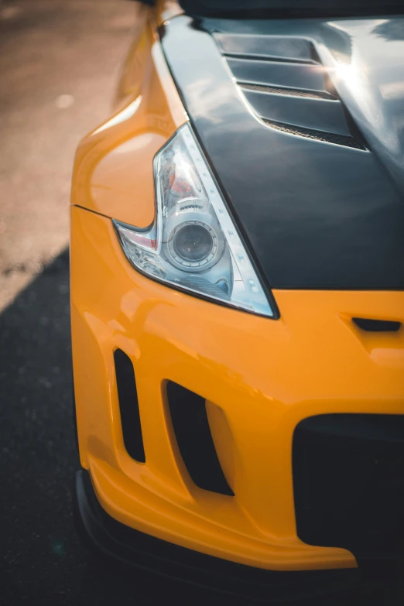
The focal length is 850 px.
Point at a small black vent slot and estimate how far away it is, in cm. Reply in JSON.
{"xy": [196, 439], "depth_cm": 183.4}
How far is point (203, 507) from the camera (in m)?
1.785
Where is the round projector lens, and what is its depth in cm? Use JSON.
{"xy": [193, 242], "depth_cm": 189.2}
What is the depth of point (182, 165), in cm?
199.6
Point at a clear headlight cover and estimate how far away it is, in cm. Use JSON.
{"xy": [193, 233], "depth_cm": 189.9}
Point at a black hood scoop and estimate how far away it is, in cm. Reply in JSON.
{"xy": [288, 86], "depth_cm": 218.1}
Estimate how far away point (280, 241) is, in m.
1.834
